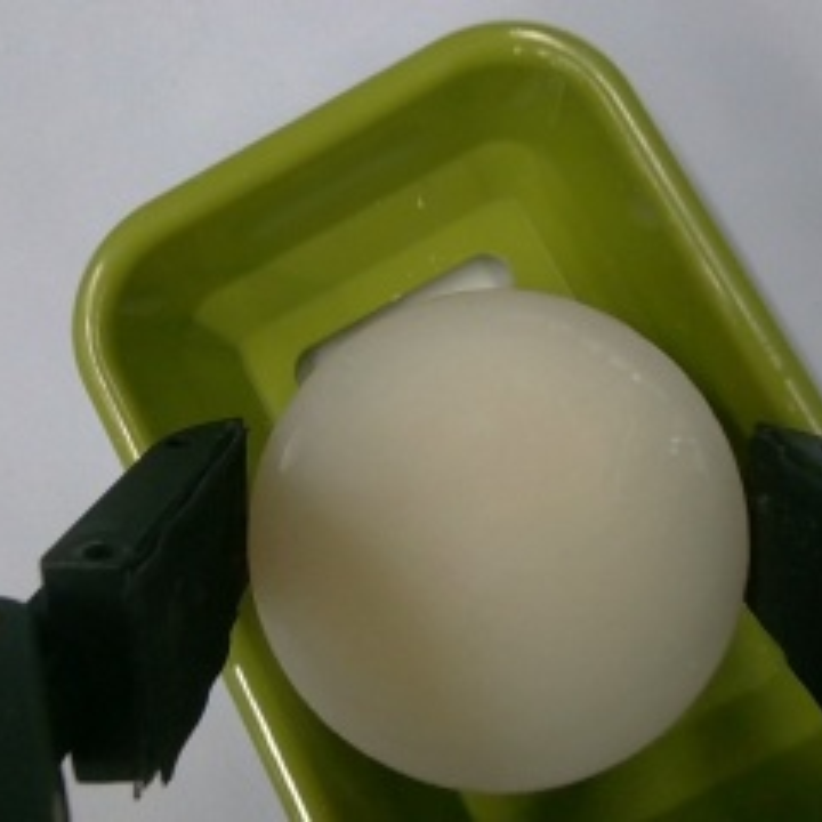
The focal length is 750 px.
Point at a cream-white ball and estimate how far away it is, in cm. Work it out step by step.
Position in the image: (498, 529)
Endpoints: (251, 539), (744, 539)
Apparent size = 744 - 251 = 493 px
True size ≈ 5.3 cm
Depth = focal length * true size / apparent size = 750 * 5.3 / 493 = 8.1 cm
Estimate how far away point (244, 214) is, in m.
0.115
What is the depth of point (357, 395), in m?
0.078
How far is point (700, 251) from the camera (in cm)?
10.5
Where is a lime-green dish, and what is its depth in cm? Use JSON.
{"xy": [488, 152], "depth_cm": 12.4}
